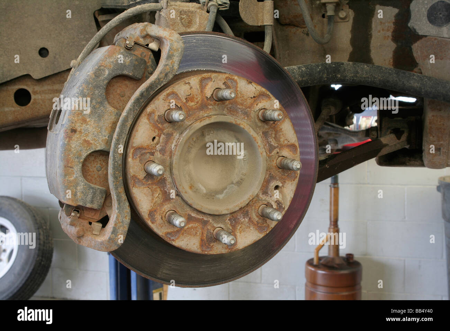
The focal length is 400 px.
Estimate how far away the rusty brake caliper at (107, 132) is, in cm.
55.5
